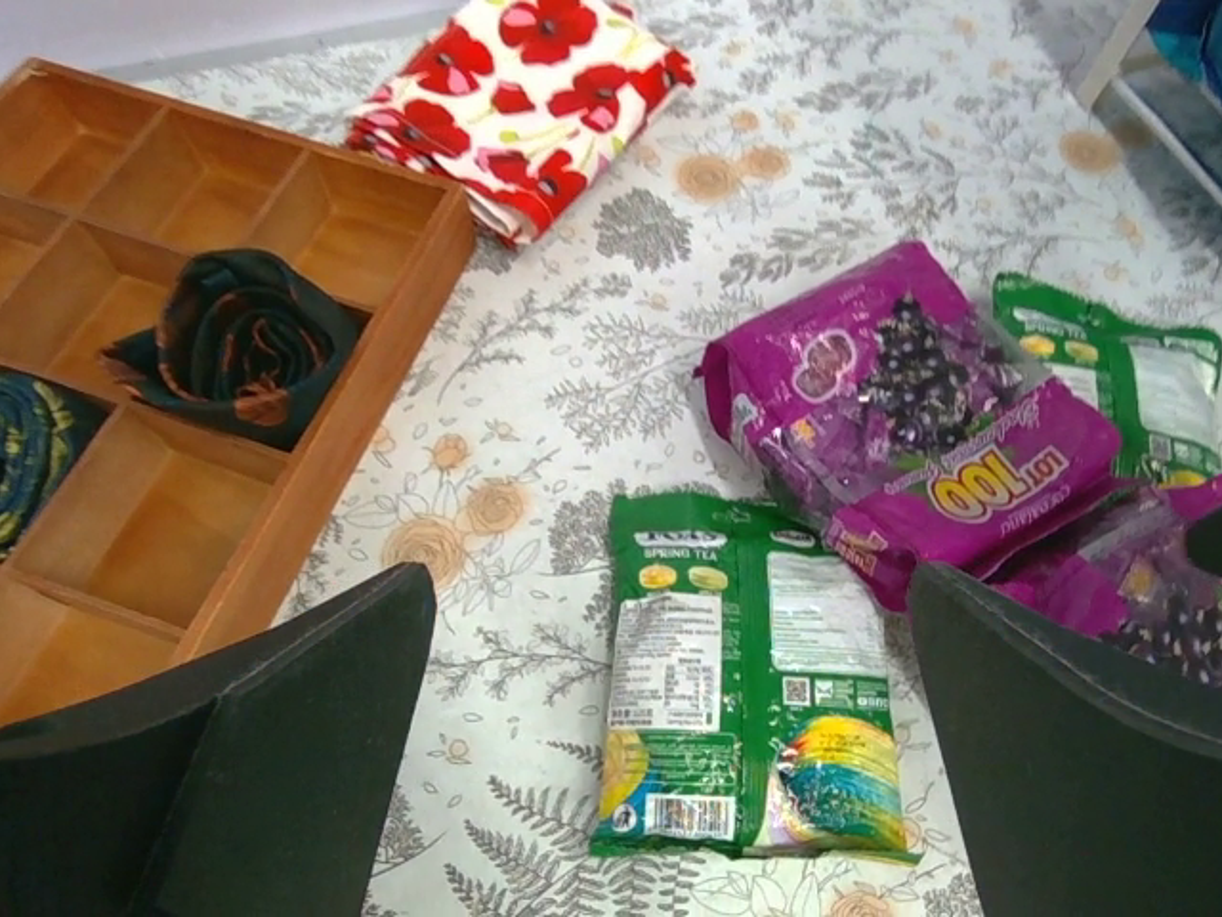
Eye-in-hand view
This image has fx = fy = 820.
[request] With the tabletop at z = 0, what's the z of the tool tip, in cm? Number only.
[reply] 23.7
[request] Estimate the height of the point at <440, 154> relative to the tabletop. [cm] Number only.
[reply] 3.8
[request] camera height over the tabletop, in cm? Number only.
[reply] 38.0
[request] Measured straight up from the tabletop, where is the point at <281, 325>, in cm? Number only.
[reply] 4.6
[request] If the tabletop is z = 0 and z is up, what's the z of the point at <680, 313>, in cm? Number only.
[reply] 0.0
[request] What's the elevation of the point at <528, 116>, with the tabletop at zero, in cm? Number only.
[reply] 3.4
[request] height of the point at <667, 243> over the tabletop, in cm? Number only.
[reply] 0.0
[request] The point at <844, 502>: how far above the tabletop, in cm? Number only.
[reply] 5.9
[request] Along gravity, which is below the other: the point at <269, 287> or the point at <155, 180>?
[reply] point at <155, 180>
